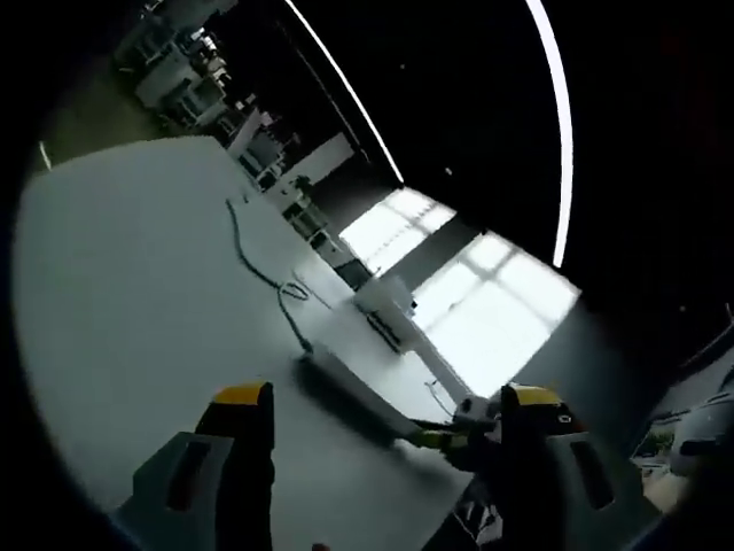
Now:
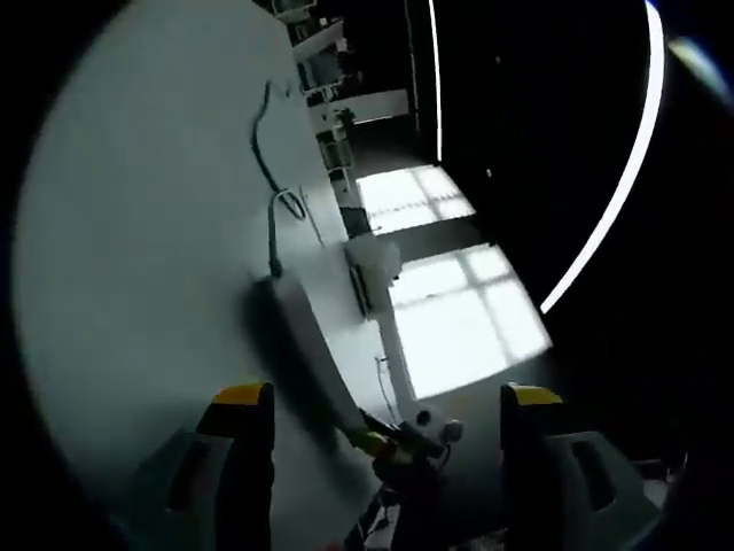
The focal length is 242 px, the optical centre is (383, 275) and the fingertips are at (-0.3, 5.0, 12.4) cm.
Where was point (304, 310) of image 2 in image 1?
[342, 368]
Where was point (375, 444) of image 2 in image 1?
[433, 439]
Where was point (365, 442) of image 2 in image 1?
[425, 440]
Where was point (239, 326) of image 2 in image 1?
[301, 392]
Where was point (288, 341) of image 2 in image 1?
[340, 392]
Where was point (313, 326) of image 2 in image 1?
[354, 377]
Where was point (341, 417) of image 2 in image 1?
[399, 428]
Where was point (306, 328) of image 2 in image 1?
[350, 380]
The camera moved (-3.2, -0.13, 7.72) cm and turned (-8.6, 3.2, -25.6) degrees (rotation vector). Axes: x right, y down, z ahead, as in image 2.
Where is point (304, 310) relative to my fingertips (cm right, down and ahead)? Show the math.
Same point in image 1: (342, 368)
Lens distortion: too large to triangulate
Depth ≈ 19.5 cm
Right of the camera ≈ -6.6 cm
Down from the camera ≈ 2.9 cm
Offset = (right, down, depth) − fingertips = (-6.6, 2.9, 19.5) − (-0.3, 5.0, 12.4) = (-6.3, -2.1, 7.1) cm
Between the fingers? no
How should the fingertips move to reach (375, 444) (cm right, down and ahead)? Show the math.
Same point in image 1: (433, 439)
Lens distortion: too large to triangulate
Depth ≈ 23.6 cm
Right of the camera ≈ -0.9 cm
Down from the camera ≈ 20.0 cm
Offset = (right, down, depth) − fingertips = (-0.9, 20.0, 23.6) − (-0.3, 5.0, 12.4) = (-0.6, 15.0, 11.2) cm
Between the fingers? no
